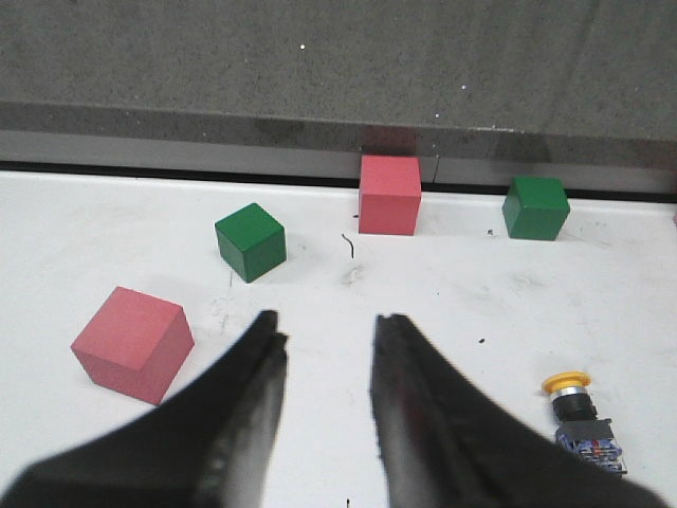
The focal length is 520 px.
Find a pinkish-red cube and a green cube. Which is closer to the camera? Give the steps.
Pinkish-red cube: pixel (132, 348), depth ~ 38.4 cm
Green cube: pixel (250, 237), depth ~ 47.8 cm
Depths: 38.4 < 47.8
Answer: pinkish-red cube
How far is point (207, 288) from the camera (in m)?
0.496
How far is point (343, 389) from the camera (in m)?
0.431
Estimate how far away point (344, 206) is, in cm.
57.9
